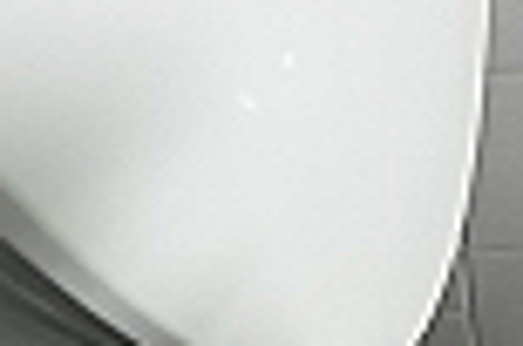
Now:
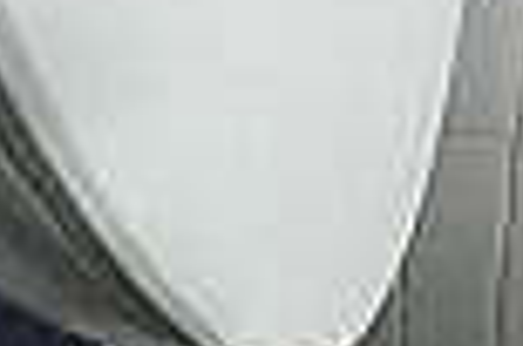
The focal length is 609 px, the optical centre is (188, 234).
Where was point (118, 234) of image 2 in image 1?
[143, 321]
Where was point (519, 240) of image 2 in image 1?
out of view
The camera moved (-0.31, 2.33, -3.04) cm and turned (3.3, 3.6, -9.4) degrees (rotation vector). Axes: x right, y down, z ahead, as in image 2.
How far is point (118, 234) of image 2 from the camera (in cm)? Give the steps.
Same point in image 1: (143, 321)
Lens distortion: small
Corrected for the turn = (143, 321) rotated by (-3.3, -3.6, 9.4) degrees = (87, 346)
Parallax in y = 346 - 234 = 112 px
Pixels from centre = 346 - 234 = 112 px
Depth = (focal length * move down - pixels from centre * move ahead) / parallax = (609 * 2.33 - 112 * (-3.04)) / 112 = (1418.97 - (-340.48)) / 112 = 1759.45 / 112 = 15.7 cm
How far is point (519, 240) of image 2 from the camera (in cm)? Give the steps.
Same point in image 1: out of view, so can't triangulate
Estimated depth ~ 47.9 cm
